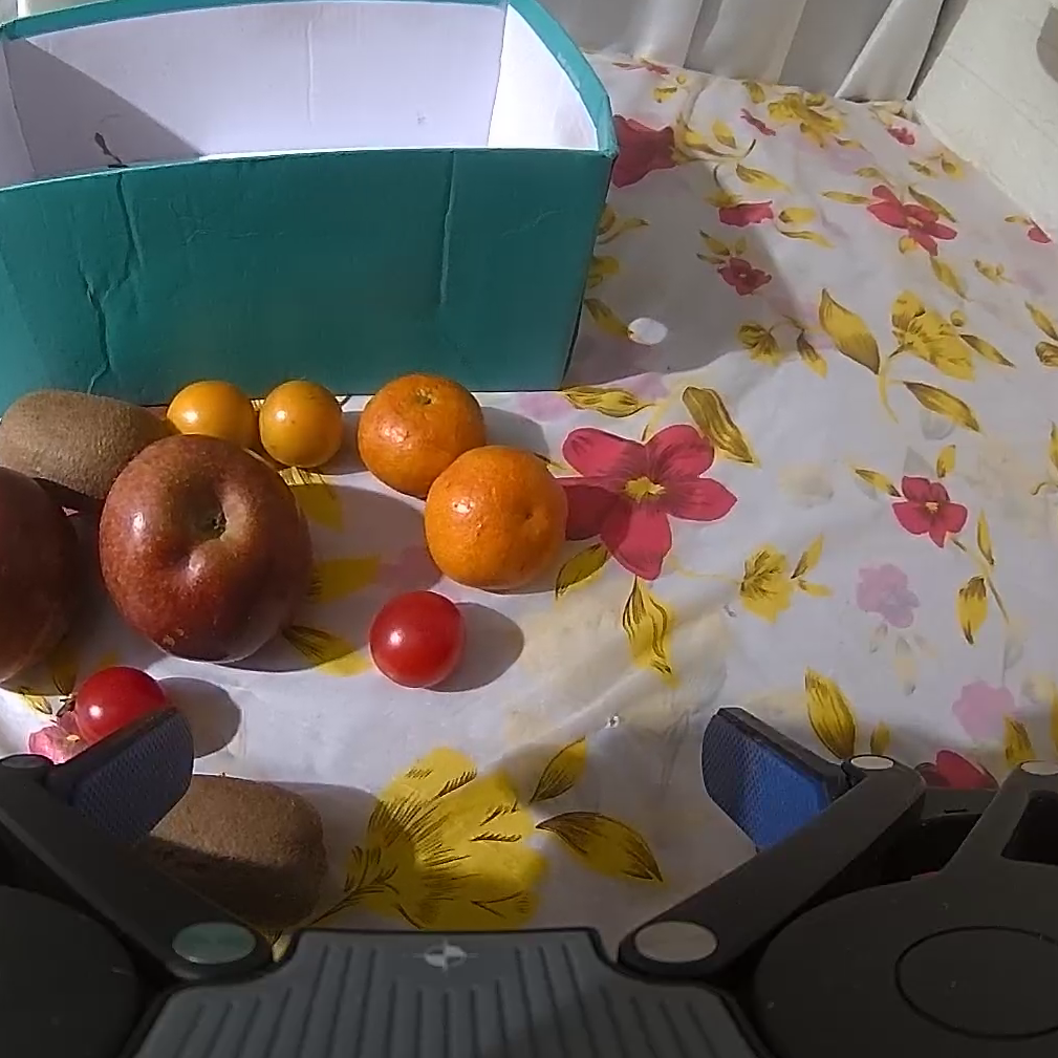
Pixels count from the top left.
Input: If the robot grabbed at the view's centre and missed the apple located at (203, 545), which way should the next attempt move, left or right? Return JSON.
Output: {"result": "left"}
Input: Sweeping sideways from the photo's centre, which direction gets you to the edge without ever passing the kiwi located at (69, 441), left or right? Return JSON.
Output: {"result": "right"}
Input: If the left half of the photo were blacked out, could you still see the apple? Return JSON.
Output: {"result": "no"}
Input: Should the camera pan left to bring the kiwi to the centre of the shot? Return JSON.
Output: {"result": "yes"}
